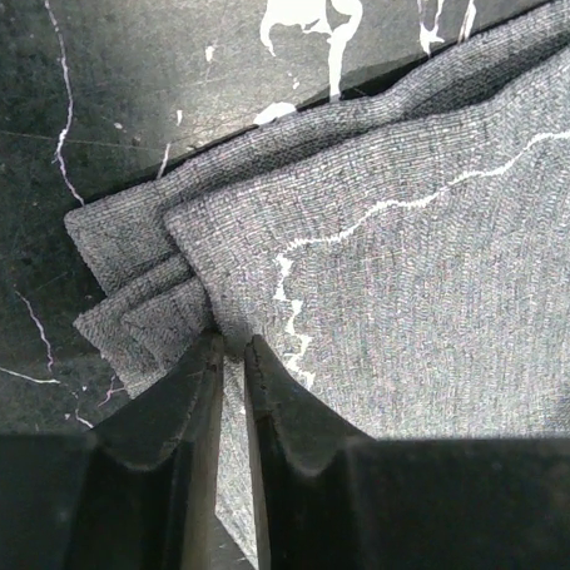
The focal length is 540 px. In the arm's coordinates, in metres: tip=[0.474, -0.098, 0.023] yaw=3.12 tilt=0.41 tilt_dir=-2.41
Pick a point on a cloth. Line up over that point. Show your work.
Cloth: at (494, 266)
Going straight down, the gripper lands at: (230, 339)
Error right in the picture: about 0.083 m
Error up in the picture: about 0.009 m
Picture right, in the arm's axes = (cos(yaw), sin(yaw)) = (cos(3.12), sin(3.12)) = (-1.000, 0.022)
Picture up, in the arm's axes = (-sin(yaw), cos(yaw)) = (-0.022, -1.000)
Move = error right * picture right + error up * picture up = 0.083 * (-1.000, 0.022) + 0.009 * (-0.022, -1.000) = (-0.083, -0.007) m
Target = tip + move = (0.474, -0.098) + (-0.083, -0.007) = (0.391, -0.105) m
Distance to move = sqrt((-0.083)^2 + (-0.007)^2) = 0.083 m
Lined up already (within 0.02 m)? 0.083 >= 0.02, so no
